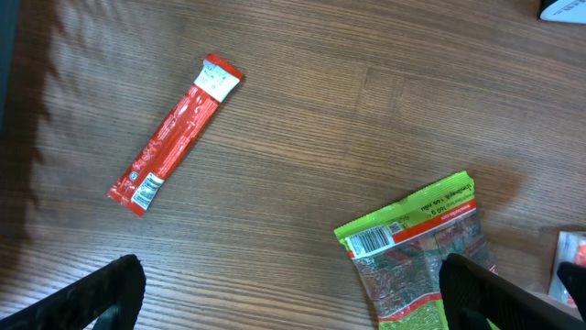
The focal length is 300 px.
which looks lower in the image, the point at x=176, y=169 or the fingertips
the fingertips
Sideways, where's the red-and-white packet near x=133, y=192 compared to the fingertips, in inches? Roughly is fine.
5 to the left
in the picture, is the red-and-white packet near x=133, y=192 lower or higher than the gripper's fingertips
higher
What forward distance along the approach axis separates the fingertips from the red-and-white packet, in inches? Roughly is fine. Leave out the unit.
6
